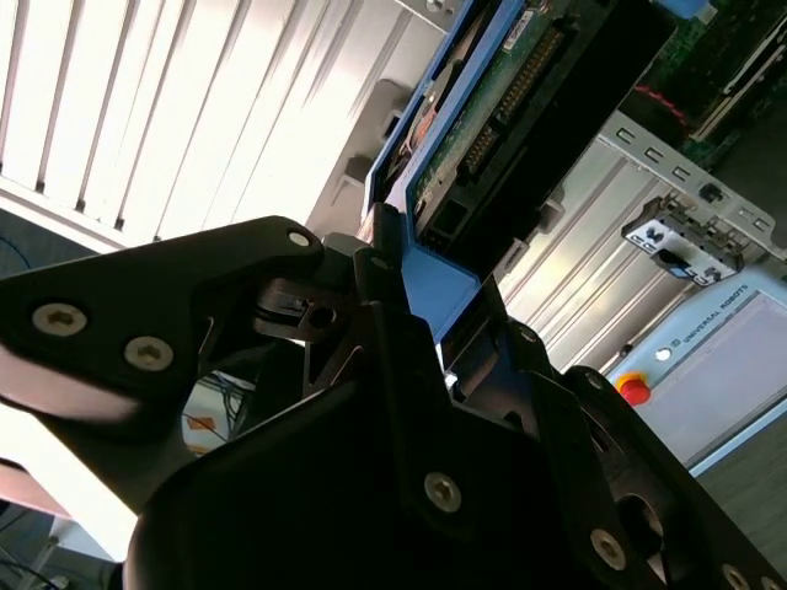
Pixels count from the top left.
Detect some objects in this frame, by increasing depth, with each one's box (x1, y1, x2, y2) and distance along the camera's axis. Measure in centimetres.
green circuit board: [416, 0, 572, 203]; 12.3 cm
metal bracket: [599, 112, 787, 261]; 29.3 cm
green circuit board: [639, 0, 787, 170]; 38.1 cm

